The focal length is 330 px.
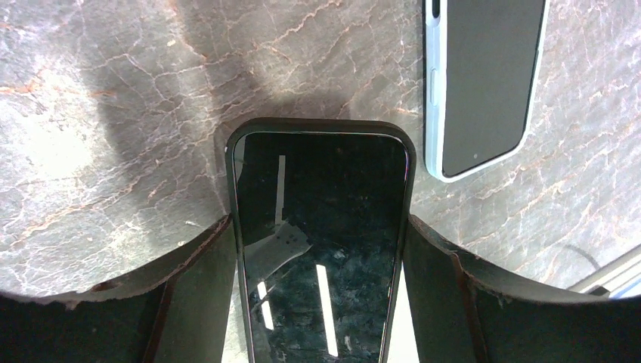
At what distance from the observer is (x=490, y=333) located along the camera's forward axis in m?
0.07

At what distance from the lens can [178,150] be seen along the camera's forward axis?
0.13 m

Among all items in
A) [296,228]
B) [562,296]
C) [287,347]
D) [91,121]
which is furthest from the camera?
[287,347]

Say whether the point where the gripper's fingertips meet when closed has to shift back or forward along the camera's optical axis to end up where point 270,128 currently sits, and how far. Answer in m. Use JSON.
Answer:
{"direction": "back", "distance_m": 0.024}

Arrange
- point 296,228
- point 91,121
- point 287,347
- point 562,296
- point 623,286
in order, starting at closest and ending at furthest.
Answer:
point 562,296 → point 91,121 → point 296,228 → point 287,347 → point 623,286

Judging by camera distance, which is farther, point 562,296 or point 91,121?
point 91,121

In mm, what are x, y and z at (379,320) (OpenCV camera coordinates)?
(27, 69, 164)

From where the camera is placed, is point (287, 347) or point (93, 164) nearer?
point (93, 164)

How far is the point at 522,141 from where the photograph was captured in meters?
0.21

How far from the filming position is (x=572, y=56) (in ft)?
0.70

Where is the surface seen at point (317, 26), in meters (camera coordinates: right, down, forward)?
(-0.004, -0.064, 0.135)

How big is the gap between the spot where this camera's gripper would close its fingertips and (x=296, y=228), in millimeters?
13

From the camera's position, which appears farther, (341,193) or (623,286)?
(623,286)

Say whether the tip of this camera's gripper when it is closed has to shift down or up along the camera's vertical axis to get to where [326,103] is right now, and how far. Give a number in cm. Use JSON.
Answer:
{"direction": "up", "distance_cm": 5.5}

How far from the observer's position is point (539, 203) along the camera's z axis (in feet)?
0.87

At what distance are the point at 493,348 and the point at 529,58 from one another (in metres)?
0.17

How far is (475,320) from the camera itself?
0.08m

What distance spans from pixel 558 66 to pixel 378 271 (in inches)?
7.20

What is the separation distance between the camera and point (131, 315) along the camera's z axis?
6.3 centimetres

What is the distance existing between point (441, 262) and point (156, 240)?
11.5cm

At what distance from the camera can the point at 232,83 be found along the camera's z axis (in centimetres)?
12.9

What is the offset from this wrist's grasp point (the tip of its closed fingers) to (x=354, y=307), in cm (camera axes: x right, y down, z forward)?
(1.6, 4.3, 1.0)

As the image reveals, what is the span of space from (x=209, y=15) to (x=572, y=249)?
38.5 centimetres

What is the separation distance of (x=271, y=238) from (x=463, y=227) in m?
0.15

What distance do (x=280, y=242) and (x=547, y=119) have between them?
0.21 meters

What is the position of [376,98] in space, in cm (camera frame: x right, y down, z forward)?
(2.5, -4.1, 16.0)

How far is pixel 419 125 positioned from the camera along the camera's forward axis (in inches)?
7.04
